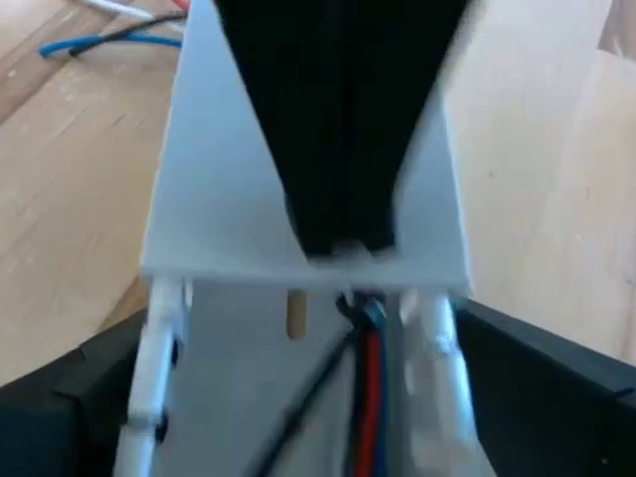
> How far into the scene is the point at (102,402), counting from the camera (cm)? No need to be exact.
6 cm.
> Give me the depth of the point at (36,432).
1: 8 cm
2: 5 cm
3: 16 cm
2
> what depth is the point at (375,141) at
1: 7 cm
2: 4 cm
1
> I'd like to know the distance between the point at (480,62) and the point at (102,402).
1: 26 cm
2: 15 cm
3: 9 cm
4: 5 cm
2
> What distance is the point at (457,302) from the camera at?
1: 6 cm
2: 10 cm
2
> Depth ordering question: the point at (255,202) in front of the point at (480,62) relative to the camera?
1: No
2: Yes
2
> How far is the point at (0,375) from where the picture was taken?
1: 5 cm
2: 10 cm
2
